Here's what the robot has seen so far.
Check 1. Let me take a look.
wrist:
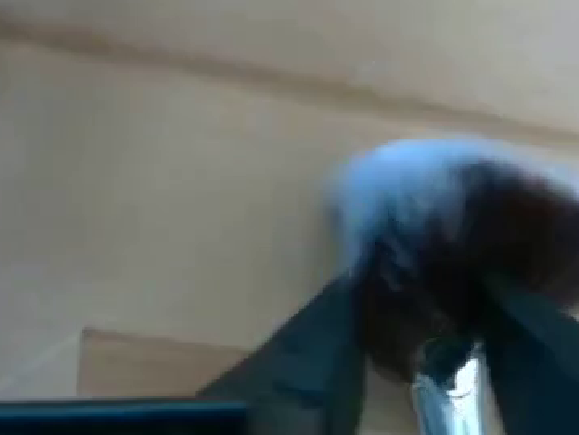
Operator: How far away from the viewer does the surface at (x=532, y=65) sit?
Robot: 8.7 cm
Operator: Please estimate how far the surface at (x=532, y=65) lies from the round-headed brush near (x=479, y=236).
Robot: 3.2 cm
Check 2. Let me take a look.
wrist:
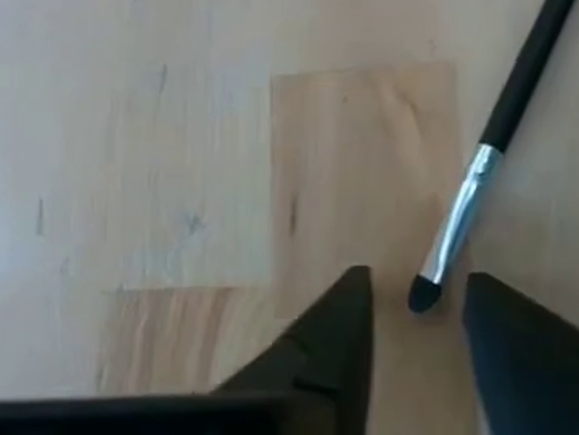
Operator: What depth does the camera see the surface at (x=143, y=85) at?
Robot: 11.6 cm
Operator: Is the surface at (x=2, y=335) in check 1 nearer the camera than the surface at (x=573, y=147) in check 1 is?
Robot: no
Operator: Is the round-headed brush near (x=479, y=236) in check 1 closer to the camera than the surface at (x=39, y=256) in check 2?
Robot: yes
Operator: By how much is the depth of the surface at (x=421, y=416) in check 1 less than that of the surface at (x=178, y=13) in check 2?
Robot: 2.2 cm
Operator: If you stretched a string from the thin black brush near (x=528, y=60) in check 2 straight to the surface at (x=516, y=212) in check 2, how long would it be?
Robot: 2.8 cm
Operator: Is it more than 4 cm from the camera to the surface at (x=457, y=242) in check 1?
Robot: yes
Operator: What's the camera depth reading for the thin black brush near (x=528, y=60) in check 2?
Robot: 8.9 cm
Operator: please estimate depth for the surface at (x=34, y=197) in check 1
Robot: 10.3 cm
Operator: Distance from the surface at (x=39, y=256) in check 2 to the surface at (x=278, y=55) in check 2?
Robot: 6.7 cm
